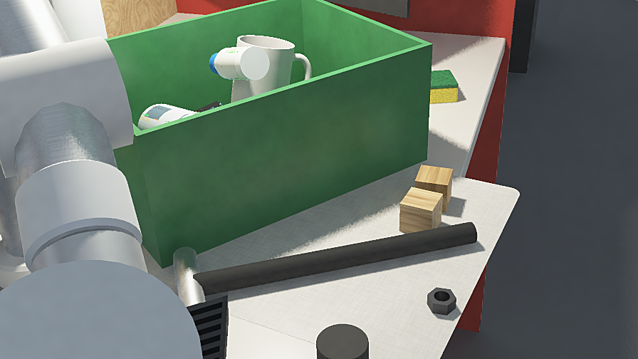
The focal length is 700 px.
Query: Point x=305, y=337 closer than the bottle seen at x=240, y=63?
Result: yes
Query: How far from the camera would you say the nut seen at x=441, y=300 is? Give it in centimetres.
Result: Around 73 centimeters.
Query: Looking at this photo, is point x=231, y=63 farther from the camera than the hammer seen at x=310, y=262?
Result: yes
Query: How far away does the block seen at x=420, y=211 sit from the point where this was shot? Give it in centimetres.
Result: 81 centimeters, roughly.
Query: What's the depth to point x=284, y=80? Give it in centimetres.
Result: The depth is 98 centimeters.
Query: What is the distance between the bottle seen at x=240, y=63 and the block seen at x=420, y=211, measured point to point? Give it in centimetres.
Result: Around 29 centimeters, point to point.
